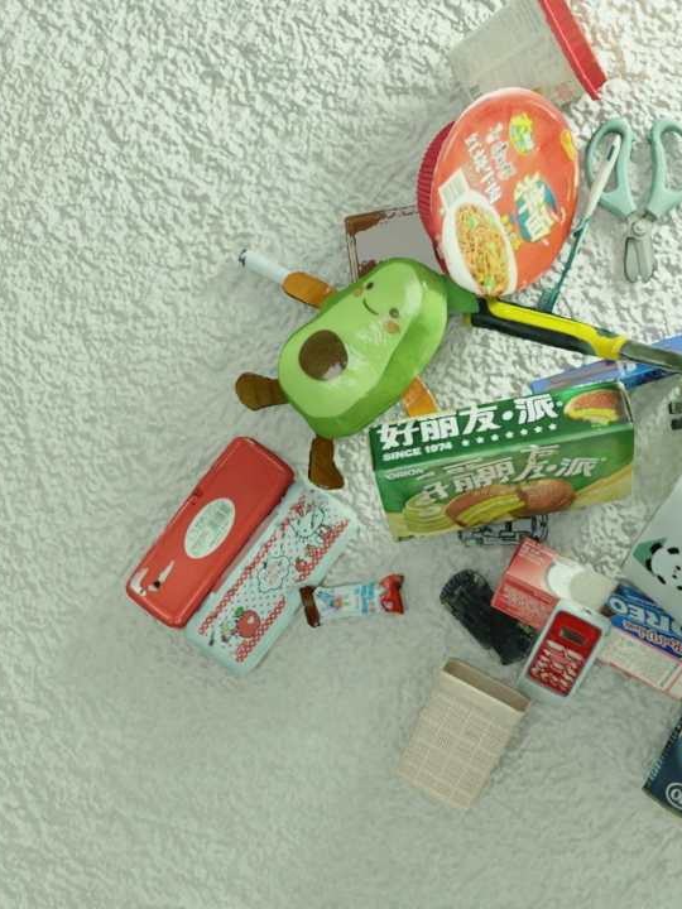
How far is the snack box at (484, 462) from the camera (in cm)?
107.6
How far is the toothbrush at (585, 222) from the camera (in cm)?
114.7
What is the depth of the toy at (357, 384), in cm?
111.6
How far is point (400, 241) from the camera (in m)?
1.146
